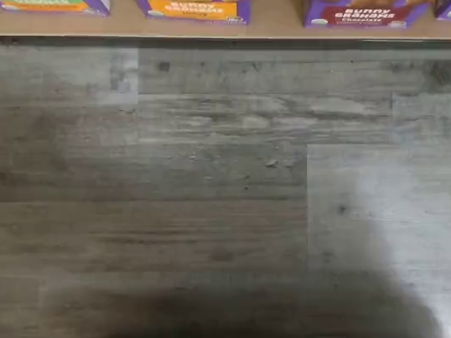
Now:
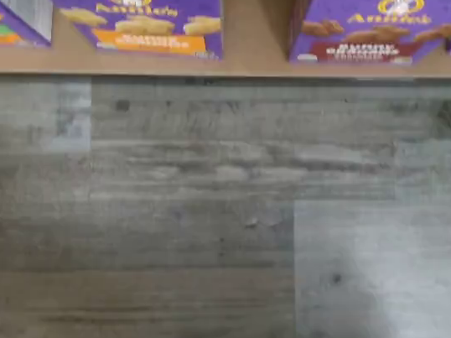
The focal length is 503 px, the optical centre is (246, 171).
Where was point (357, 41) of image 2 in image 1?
[360, 6]
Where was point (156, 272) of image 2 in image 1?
[193, 203]
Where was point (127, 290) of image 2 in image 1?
[170, 217]
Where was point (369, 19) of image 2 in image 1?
out of view
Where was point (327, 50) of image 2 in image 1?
[336, 15]
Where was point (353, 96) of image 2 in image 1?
[357, 57]
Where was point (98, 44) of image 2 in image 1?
[149, 12]
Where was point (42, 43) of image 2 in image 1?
[103, 10]
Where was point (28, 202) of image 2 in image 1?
[87, 145]
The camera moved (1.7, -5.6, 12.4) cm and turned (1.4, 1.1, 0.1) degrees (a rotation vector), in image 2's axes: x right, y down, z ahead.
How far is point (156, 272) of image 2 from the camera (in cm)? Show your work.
Same point in image 1: (193, 203)
Lens distortion: small
Without the rotation = (193, 203) rotated by (-1.4, -1.1, -0.1) degrees = (183, 216)
Disparity in y = 216 - 272 = -56 px
Pixels from centre = 216 - 171 = 45 px
Depth = (focal length × move down - pixels from centre × move ahead) / disparity = (503 × (-5.6) - 45 × 12.4) / (-56) = (-2816.8 - 558) / (-56) = -3374.8 / (-56) = 60.3 cm
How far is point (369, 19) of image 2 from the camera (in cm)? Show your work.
Same point in image 1: out of view, so can't triangulate
Estimated depth ≈ 42.0 cm
